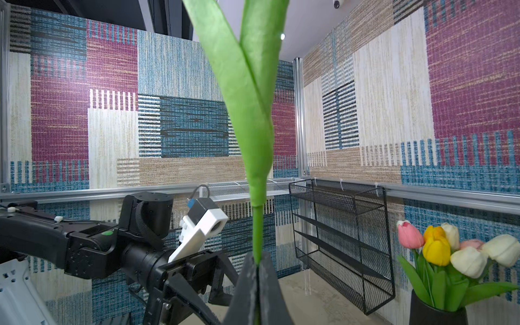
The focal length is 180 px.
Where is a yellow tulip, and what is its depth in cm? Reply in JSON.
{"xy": [436, 249], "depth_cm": 30.5}
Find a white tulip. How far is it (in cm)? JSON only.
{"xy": [450, 229], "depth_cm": 34.4}
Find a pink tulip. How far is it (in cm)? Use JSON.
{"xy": [410, 236], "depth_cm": 34.2}
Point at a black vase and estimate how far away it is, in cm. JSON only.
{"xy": [425, 315], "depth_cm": 32.2}
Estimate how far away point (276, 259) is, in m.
0.851
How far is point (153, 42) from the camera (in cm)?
67.2
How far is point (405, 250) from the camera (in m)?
0.520
